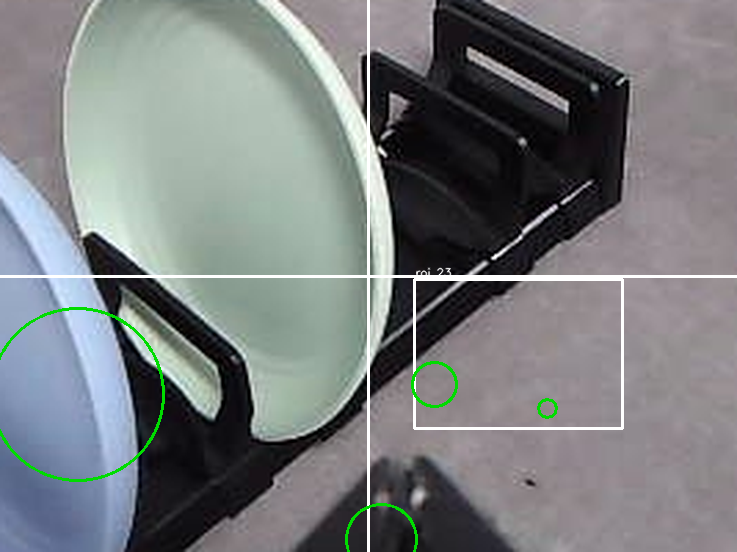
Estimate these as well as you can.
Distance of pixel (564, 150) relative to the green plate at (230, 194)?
16.6cm.
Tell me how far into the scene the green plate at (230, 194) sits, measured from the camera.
53.1cm.
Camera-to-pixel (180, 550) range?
51.0cm.
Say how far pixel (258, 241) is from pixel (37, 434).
11.7cm.
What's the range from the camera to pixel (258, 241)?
52.6cm.
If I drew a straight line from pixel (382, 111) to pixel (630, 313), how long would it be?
16.0cm.
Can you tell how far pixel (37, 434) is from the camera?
48.8cm.
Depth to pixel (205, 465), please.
50.9cm.
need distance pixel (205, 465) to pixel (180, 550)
3.6cm.
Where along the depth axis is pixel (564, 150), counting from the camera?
59.4cm.
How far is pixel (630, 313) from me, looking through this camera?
57.0cm.
